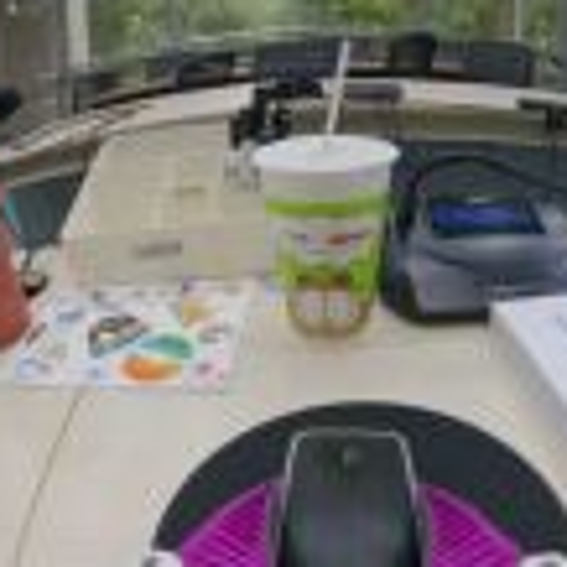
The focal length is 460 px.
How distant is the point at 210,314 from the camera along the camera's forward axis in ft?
1.23

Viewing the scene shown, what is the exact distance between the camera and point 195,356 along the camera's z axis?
1.084 feet

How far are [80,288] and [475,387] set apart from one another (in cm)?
37.8

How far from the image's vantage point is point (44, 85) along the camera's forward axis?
427.3 centimetres

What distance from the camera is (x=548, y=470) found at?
0.678 feet

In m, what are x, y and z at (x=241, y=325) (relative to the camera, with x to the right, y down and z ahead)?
(-0.033, 0.032, 0.360)

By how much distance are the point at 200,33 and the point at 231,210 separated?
4.92 metres

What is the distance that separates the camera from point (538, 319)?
0.29 meters

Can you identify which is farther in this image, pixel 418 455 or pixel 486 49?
pixel 486 49

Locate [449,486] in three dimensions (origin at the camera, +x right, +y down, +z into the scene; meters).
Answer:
(0.084, 0.105, 0.209)

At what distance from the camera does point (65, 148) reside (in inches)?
57.78

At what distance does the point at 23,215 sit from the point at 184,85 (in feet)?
3.78

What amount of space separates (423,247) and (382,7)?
16.860 feet

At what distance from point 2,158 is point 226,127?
1503 mm

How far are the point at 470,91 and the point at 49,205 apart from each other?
187.5 centimetres

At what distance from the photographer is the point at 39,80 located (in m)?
4.23

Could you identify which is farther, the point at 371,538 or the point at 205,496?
the point at 205,496

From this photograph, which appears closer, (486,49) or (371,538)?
(371,538)

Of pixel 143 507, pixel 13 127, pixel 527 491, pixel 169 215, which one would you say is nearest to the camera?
pixel 527 491

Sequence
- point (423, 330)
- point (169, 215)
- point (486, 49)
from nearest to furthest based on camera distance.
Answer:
point (423, 330), point (169, 215), point (486, 49)

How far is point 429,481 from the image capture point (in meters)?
0.21

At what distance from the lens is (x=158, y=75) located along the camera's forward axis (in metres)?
3.82

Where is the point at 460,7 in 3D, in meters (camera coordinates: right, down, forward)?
(1.902, -3.270, 4.290)
